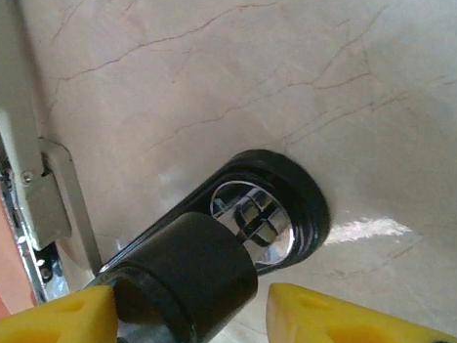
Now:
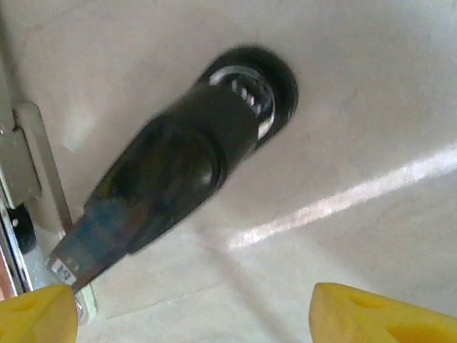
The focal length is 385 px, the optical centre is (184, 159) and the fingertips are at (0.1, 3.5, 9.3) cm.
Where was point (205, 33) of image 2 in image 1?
[226, 126]
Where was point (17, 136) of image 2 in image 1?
[46, 180]
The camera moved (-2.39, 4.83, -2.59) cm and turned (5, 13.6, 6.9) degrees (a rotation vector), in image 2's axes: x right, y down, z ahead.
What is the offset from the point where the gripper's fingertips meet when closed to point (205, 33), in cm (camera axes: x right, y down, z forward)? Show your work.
Same point in image 1: (226, 126)
Lens distortion: small
Without the rotation = (226, 126) rotated by (-5, -13.6, -6.9) degrees = (132, 160)
Parallax in y = 160 − 33 = 127 px
Pixels from centre = 160 − 159 = 1 px
Depth = (focal length × move down − pixels from centre × move ahead) ÷ parallax = (385 × 4.83 − 1 × (-2.59)) ÷ 127 = (1859.55 − (-2.59)) ÷ 127 = 1862.14 ÷ 127 = 14.7 cm
Right of the camera = (x − centre x) × depth ÷ focal length = (205 − 184) × 14.7 ÷ 385 = 0.8 cm
Down from the camera = (y − centre y) × depth ÷ focal length = (33 − 159) × 14.7 ÷ 385 = -4.8 cm
Offset = (right, down, depth) − fingertips = (0.8, -4.8, 14.7) − (0.1, 3.5, 9.3) = (0.7, -8.3, 5.4) cm
Would the fingertips close on that exact spot? no
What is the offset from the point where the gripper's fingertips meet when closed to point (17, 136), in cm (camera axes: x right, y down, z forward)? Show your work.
Same point in image 1: (46, 180)
Lens distortion: small
Without the rotation = (46, 180) rotated by (-5, -13.6, -6.9) degrees = (-65, 244)
Parallax in y = 244 − 136 = 108 px
Pixels from centre = 244 − 159 = 85 px
Depth = (focal length × move down − pixels from centre × move ahead) ÷ parallax = (385 × 4.83 − 85 × (-2.59)) ÷ 108 = (1859.55 − (-220.15)) ÷ 108 = 2079.7 ÷ 108 = 19.3 cm
Right of the camera = (x − centre x) × depth ÷ focal length = (17 − 184) × 19.3 ÷ 385 = -8.4 cm
Down from the camera = (y − centre y) × depth ÷ focal length = (136 − 159) × 19.3 ÷ 385 = -1.2 cm
Offset = (right, down, depth) − fingertips = (-8.4, -1.2, 19.3) − (0.1, 3.5, 9.3) = (-8.5, -4.7, 10.0) cm
Would the fingertips close on that exact spot? no
